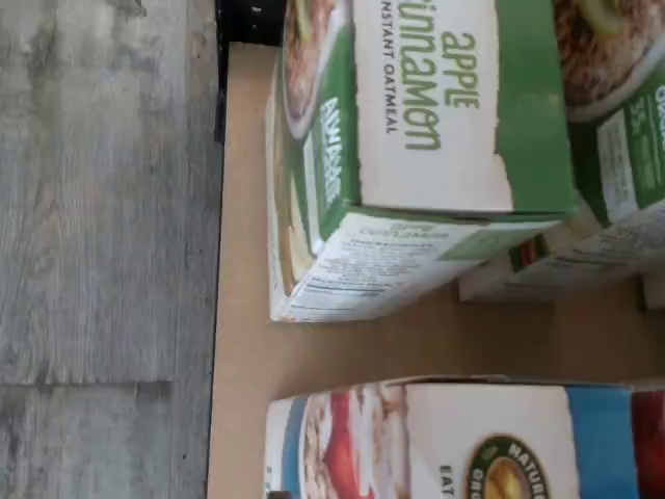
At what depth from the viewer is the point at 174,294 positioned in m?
0.421

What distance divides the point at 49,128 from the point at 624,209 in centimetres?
37.8

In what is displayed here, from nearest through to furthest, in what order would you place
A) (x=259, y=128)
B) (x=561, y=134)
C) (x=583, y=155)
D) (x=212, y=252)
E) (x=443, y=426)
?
(x=443, y=426) < (x=561, y=134) < (x=583, y=155) < (x=259, y=128) < (x=212, y=252)

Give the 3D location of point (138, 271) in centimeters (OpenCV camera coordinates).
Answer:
(-13.6, 0.7, 42.1)

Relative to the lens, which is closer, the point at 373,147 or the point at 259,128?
the point at 373,147

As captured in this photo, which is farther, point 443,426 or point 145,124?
point 145,124

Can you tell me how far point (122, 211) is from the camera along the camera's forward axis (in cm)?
43.0

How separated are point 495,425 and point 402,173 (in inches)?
2.58

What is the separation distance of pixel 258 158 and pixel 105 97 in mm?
153

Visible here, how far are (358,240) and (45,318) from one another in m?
0.298

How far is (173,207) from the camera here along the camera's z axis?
1.432ft

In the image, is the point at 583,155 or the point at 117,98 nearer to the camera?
the point at 583,155

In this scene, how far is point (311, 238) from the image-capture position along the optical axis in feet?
0.666

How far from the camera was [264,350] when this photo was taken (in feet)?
1.127

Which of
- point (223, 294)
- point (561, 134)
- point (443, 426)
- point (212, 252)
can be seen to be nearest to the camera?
point (443, 426)

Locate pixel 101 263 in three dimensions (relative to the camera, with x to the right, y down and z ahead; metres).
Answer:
(-0.160, 0.002, 0.418)

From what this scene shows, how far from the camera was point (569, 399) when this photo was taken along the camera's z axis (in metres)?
0.154

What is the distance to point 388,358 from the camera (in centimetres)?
35.5

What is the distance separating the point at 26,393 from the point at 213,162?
0.634 ft

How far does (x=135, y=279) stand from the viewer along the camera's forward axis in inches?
16.52

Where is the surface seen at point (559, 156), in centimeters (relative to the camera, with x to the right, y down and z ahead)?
(6.0, -2.9, 17.2)

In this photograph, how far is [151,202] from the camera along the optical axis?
1.427 feet

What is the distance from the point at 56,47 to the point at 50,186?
4.20 inches
